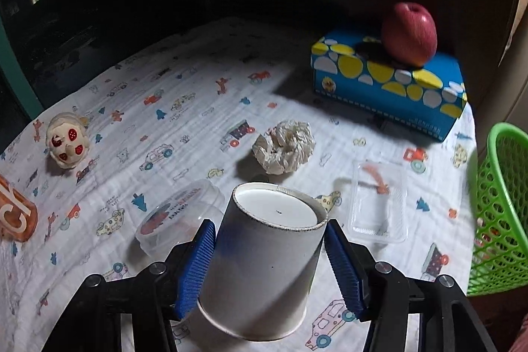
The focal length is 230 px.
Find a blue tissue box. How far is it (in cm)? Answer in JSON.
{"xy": [389, 87], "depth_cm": 25.8}
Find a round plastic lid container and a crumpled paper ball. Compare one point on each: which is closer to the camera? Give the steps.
Round plastic lid container: pixel (175, 218), depth: about 16.7 cm
Crumpled paper ball: pixel (286, 147), depth: about 23.7 cm
Depths: 16.7 < 23.7
Answer: round plastic lid container
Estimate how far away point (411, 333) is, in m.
0.138
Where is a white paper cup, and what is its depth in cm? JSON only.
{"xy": [265, 259], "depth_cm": 9.9}
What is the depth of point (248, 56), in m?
0.448
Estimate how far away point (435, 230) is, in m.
0.197
